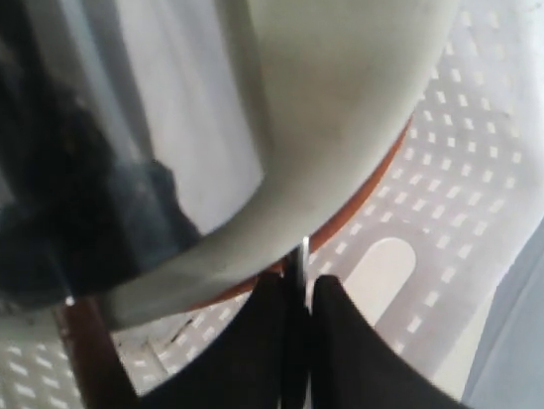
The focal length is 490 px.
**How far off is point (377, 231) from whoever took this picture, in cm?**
roughly 17.6 cm

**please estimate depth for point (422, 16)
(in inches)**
roughly 3.4 in

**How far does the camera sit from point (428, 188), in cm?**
roughly 17.3 cm

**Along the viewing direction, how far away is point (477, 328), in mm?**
roughly 365 mm

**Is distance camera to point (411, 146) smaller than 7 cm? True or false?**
false

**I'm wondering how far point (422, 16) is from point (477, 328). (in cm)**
roughly 33.1 cm

